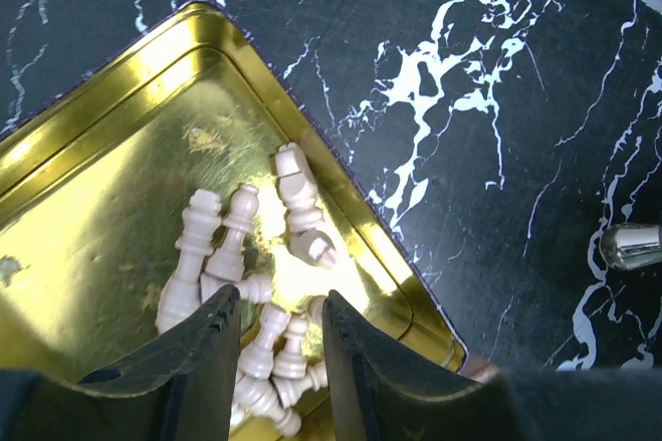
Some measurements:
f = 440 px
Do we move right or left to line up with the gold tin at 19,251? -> Left
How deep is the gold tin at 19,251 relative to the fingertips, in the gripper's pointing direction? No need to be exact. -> 4 cm
